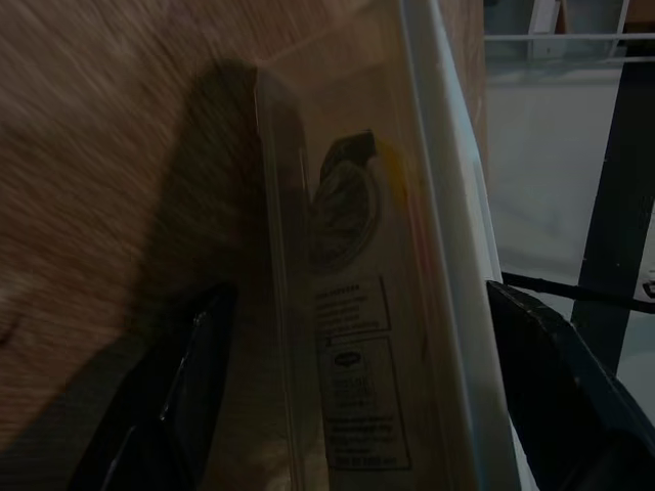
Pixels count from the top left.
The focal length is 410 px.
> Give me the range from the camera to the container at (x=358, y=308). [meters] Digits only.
0.095
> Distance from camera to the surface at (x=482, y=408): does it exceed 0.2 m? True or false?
false
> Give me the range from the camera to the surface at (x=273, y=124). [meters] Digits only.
0.108
